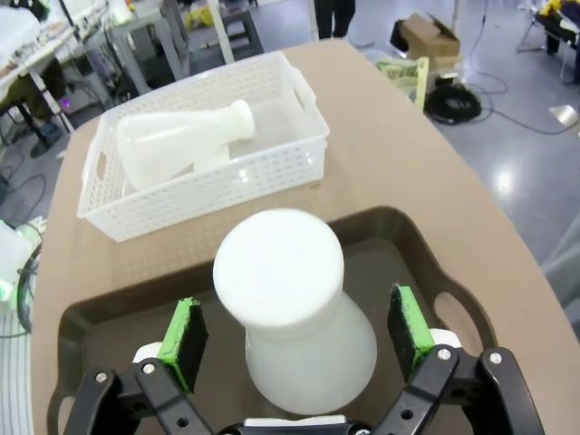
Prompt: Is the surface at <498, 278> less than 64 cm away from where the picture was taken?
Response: Yes

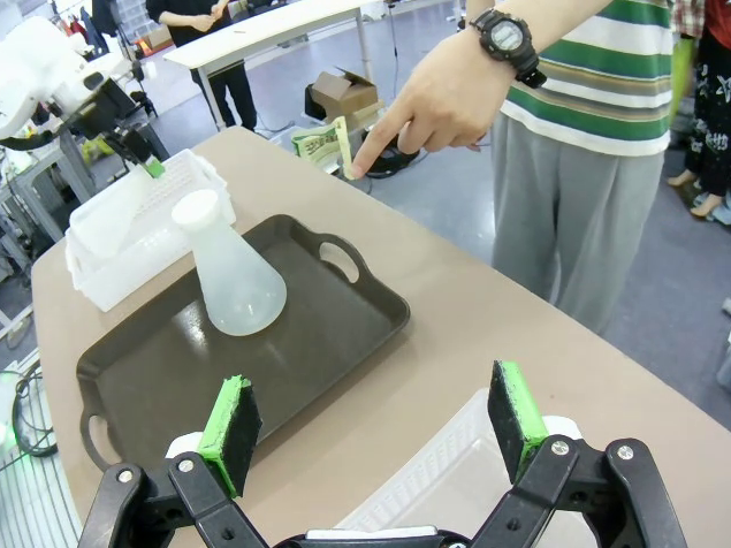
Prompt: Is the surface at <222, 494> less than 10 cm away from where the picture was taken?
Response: Yes

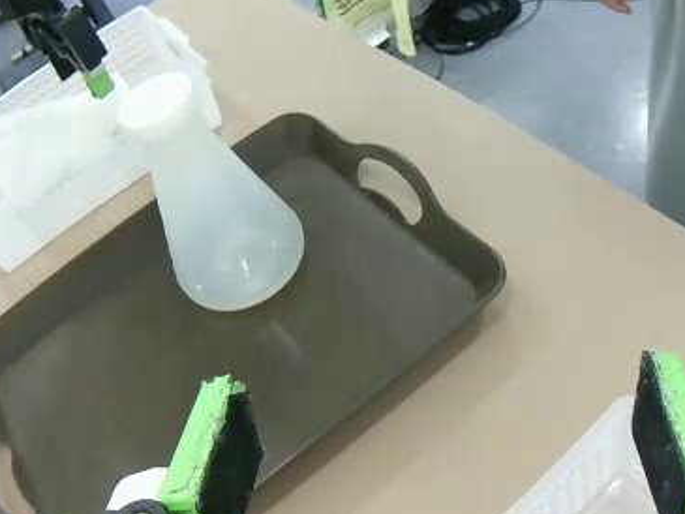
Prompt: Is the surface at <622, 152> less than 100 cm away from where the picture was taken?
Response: No

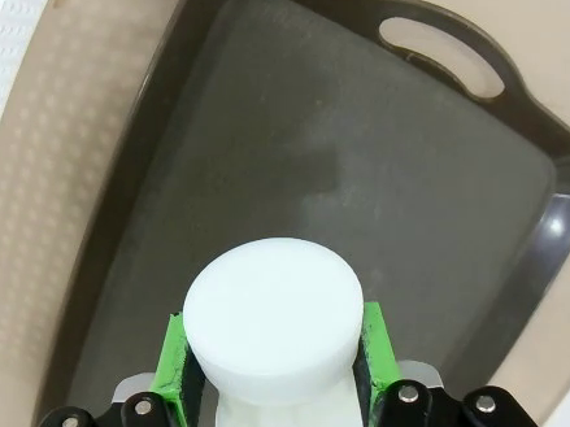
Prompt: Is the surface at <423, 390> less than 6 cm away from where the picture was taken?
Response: No

